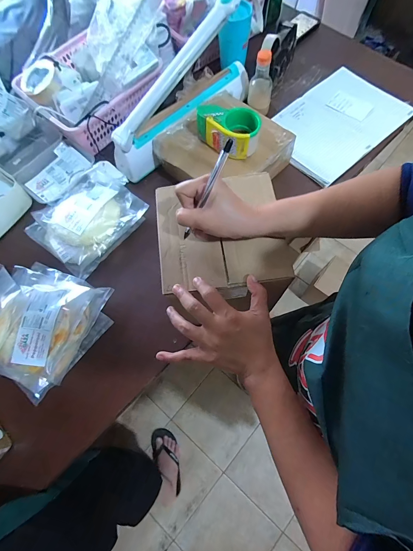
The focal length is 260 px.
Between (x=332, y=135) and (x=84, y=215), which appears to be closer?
(x=84, y=215)

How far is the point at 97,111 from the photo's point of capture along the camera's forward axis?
642 mm

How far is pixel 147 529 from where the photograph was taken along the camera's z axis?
0.97 metres

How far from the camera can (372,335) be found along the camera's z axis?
0.627 ft

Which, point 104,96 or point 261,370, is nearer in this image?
point 261,370

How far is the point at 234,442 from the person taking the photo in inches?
43.68

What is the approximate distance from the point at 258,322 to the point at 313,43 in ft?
2.99

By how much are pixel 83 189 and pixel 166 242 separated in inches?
15.85

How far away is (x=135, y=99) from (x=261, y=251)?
58.3 centimetres

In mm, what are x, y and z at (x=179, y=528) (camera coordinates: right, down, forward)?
(-105, 985, 980)

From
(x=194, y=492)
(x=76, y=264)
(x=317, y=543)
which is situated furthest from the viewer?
(x=194, y=492)

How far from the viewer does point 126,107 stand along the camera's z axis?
0.69 m

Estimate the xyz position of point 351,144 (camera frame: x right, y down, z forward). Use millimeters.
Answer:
(368, -330, 682)

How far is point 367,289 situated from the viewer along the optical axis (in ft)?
0.70

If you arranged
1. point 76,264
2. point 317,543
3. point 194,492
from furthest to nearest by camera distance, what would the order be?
point 194,492 > point 76,264 > point 317,543

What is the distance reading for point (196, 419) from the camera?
1.14m

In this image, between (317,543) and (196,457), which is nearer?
(317,543)

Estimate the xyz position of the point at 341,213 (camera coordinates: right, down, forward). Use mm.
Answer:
(166, -75, 326)

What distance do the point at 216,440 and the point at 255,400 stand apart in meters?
0.99

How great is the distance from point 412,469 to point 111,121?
2.671 ft

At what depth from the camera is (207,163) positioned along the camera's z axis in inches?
23.93

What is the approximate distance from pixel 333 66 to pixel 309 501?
1036 millimetres

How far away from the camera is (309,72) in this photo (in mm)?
795
